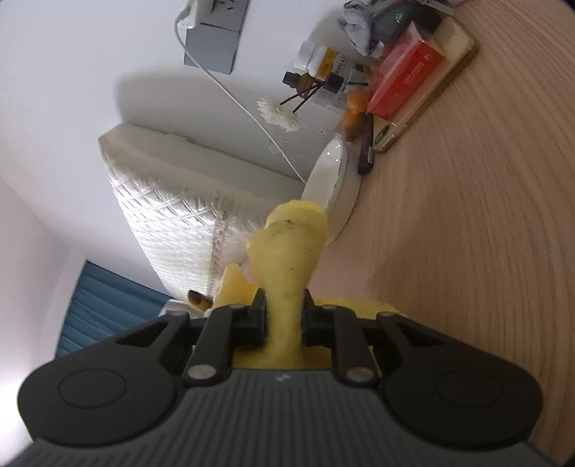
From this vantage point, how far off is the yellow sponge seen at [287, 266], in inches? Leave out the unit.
4.7

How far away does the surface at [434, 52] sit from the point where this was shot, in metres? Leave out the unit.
0.137

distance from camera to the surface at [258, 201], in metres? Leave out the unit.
0.523

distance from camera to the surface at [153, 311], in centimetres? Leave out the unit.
260.2

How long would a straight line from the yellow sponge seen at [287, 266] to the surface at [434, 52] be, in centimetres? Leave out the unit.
18.1

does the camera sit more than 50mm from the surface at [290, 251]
Yep.

